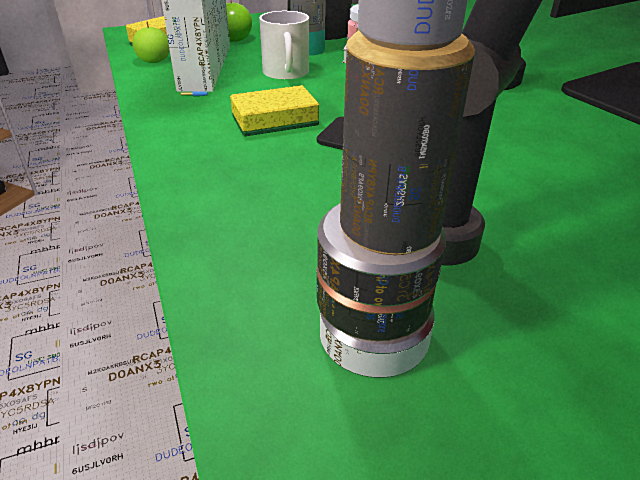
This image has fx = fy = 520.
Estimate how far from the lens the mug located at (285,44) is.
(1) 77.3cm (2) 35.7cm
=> (1) 77.3cm
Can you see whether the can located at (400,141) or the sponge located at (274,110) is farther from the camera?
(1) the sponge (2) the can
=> (1) the sponge
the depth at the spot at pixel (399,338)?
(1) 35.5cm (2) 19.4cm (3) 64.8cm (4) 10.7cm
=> (1) 35.5cm
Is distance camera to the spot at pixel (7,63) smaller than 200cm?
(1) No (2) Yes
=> (1) No
